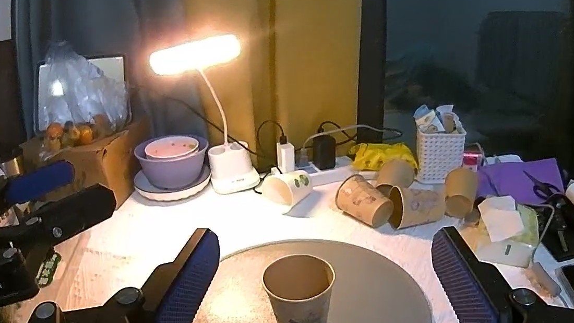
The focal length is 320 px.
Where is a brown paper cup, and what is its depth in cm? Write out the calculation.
Location: (360, 200)
Edge pixels: (341, 185), (387, 220)
Apparent span = √((387 - 341)² + (220 - 185)²) = 58 px
Actual span ≈ 9.9 cm
Depth = focal length × actual span / apparent span = 320 × 9.9 / 58 = 54.6 cm
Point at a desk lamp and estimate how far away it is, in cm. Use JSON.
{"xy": [232, 171], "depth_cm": 67.5}
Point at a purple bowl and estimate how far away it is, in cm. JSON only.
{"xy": [168, 174], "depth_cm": 58.2}
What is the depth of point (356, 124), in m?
0.733
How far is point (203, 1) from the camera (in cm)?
55.2
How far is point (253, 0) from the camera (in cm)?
58.2
